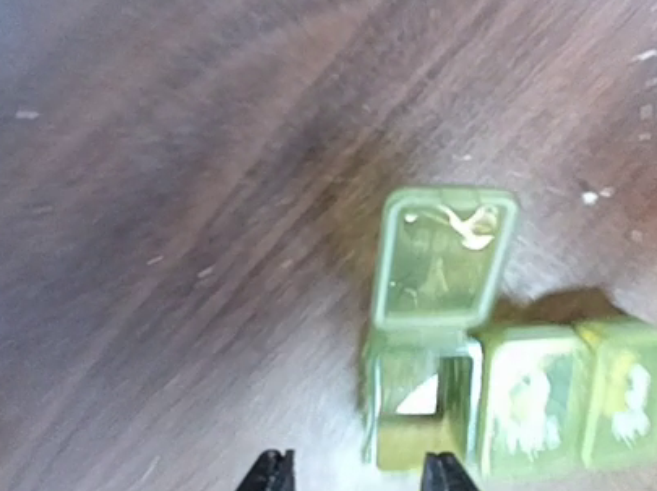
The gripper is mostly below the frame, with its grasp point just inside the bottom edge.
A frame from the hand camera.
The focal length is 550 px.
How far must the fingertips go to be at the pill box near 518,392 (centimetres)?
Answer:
Around 5.4 cm to the pill box near 518,392.
